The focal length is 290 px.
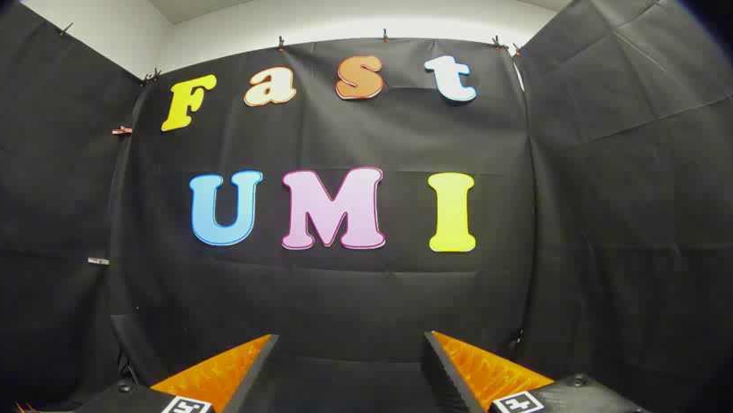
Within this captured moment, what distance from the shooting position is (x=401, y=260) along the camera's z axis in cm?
92.4

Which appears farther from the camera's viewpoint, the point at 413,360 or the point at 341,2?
the point at 341,2

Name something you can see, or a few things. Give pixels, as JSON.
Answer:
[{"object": "small square black-and-white marker", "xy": [187, 410]}]

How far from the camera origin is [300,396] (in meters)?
0.885

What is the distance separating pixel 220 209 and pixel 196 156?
31.2 cm

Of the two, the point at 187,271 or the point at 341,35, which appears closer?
the point at 187,271

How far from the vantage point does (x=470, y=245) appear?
90.8 cm

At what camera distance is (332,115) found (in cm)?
105.1

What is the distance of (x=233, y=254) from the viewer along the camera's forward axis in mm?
974

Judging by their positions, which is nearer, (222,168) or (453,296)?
(453,296)

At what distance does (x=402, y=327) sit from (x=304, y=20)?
173.5cm

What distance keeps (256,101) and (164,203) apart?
0.656 m

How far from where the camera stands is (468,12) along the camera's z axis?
1150mm

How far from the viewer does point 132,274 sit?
978 millimetres

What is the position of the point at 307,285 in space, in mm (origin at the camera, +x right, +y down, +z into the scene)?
(-202, 313, 938)

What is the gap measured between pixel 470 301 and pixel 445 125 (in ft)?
2.370

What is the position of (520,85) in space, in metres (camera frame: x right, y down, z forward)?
(0.664, -0.597, 0.992)

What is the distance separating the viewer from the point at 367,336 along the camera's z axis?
0.896 m
